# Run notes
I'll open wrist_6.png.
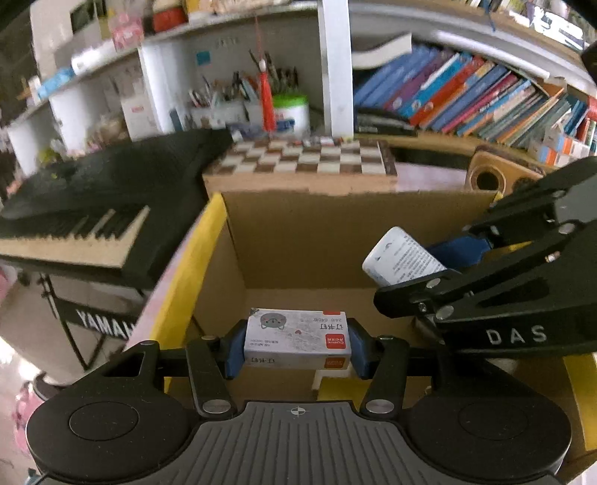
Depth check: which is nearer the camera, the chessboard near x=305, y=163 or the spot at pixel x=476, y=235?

The spot at pixel x=476, y=235

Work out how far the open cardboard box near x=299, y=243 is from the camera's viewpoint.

23.6 centimeters

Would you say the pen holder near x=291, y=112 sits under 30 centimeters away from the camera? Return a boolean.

False

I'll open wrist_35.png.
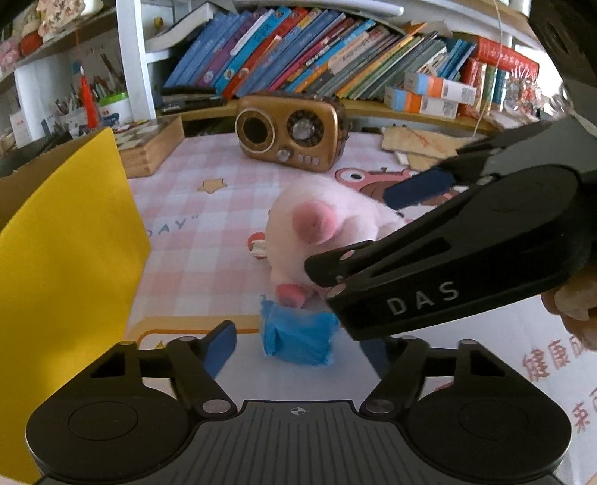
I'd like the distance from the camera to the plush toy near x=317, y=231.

13.9 centimeters

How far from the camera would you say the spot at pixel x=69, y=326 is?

10.8 centimeters

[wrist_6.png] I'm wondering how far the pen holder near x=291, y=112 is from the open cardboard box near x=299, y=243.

38.6 centimeters

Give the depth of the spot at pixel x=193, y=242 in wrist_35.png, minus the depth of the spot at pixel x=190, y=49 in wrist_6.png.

-33.7 centimeters

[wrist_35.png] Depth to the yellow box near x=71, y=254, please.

11.4 centimeters

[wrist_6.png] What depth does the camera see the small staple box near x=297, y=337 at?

12.7 centimeters

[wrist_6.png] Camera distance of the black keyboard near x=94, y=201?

42.1 centimeters

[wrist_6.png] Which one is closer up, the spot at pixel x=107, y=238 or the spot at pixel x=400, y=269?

The spot at pixel x=400, y=269

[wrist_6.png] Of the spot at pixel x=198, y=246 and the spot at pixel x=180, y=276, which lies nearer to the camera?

The spot at pixel x=180, y=276

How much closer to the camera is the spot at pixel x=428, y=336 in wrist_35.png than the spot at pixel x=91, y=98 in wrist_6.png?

45.2 centimeters

